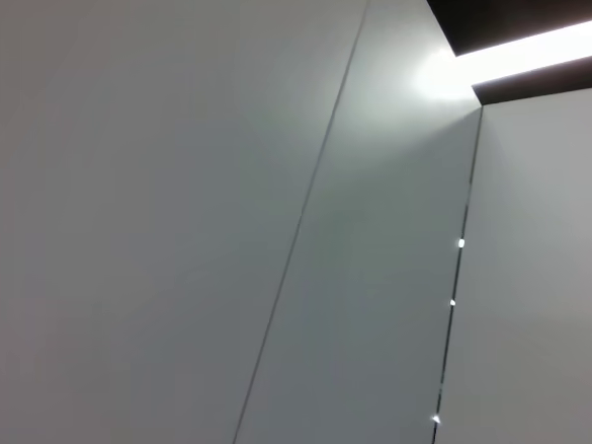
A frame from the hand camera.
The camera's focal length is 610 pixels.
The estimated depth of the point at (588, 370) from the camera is 0.810 m.
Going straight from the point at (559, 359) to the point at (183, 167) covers 0.597 m.
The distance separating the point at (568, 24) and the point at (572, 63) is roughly 0.170 m.
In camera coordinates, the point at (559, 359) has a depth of 0.838 m.
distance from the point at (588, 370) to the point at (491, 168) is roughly 0.380 m
